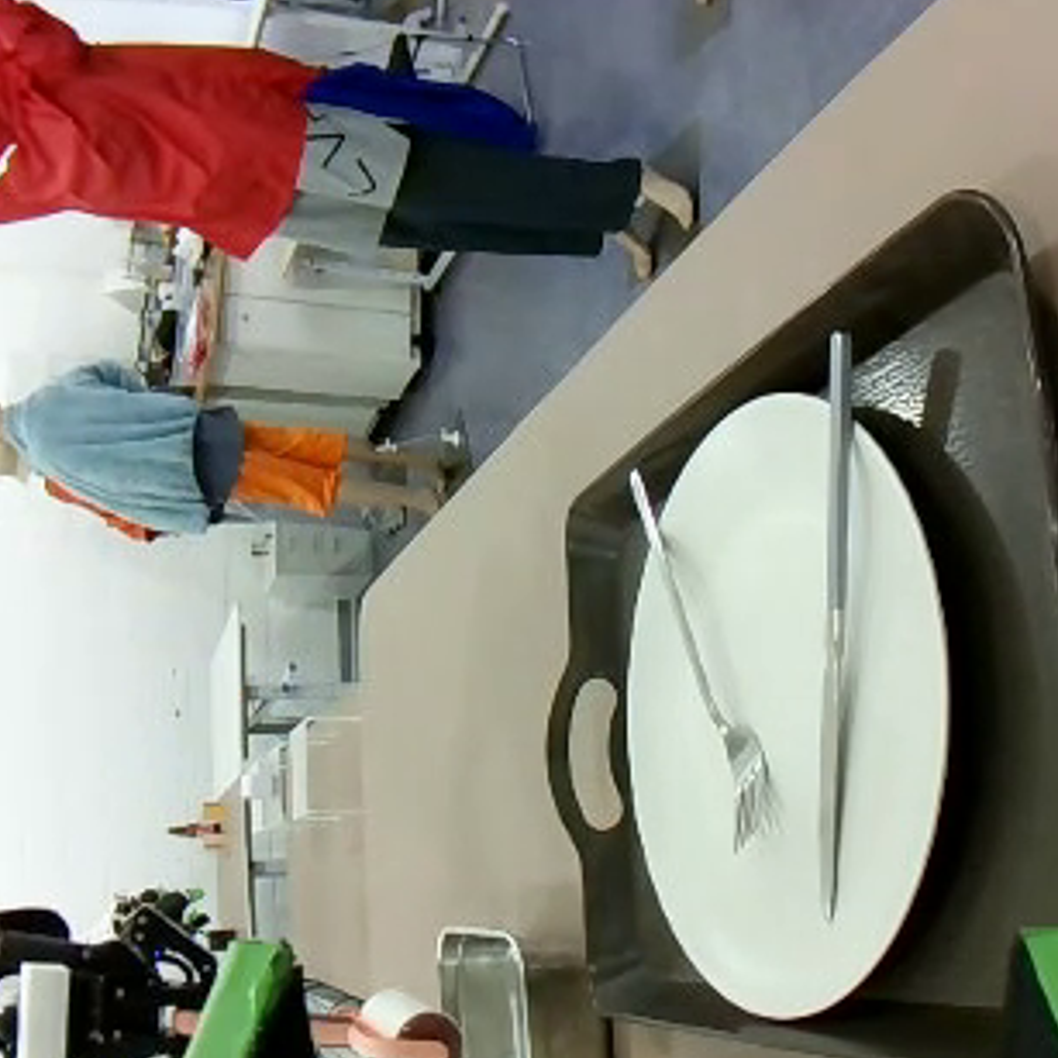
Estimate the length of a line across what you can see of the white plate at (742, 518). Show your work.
Real span ≈ 25.5 cm
Opposite edges: (785, 398), (785, 1018)
Span in pixels = 1018 - 398 = 620 px
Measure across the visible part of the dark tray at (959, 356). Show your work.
Real span ≈ 29.0 cm
Opposite edges: (787, 323), (852, 1054)
Span in pixels = sqrt((852 - 787)^2 + (1054 - 323)^2) = 734 px
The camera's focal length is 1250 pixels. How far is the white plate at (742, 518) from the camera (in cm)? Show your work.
Depth = focal length * real span / span in pixels = 1250 * 25.5 / 620 = 51.4 cm
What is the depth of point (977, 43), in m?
0.436
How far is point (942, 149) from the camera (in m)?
0.457
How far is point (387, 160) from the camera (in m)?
2.198
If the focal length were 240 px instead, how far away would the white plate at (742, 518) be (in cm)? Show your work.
Depth = focal length * real span / span in pixels = 240 * 25.5 / 620 = 9.9 cm
